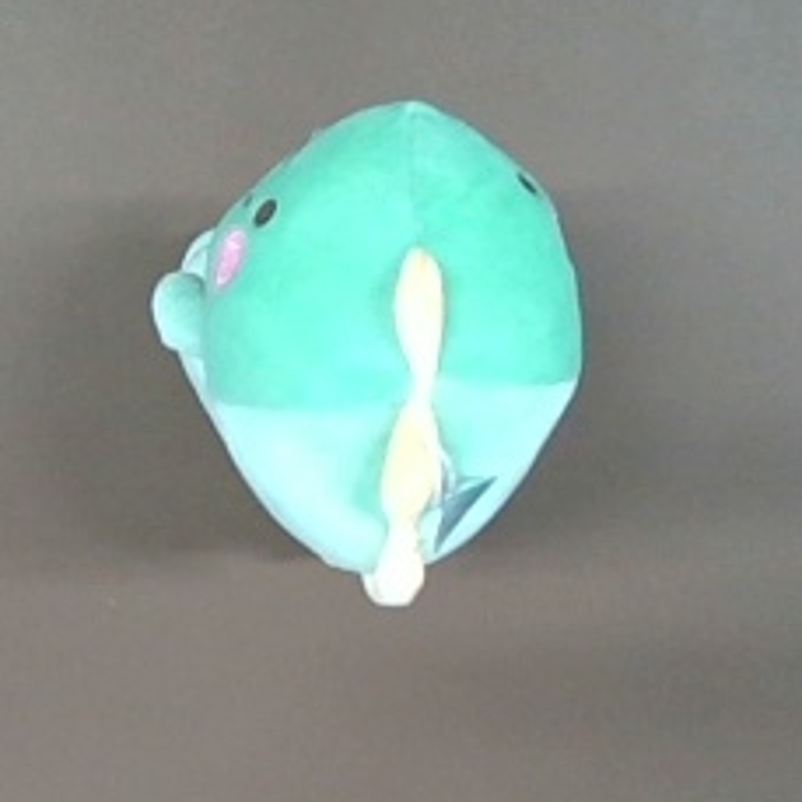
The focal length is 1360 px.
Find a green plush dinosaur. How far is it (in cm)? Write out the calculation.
Pixel: (376, 320)
Endpoints: (246, 478), (538, 186)
Span in pixels = sqrt((538 - 246)^2 + (478 - 186)^2) = 413 px
Actual span: about 10.9 cm
Distance from the camera = focal length * actual span / span in pixels = 1360 * 10.9 / 413 = 35.9 cm
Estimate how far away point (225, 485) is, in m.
0.528
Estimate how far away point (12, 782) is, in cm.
55.9
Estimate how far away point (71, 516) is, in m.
0.532
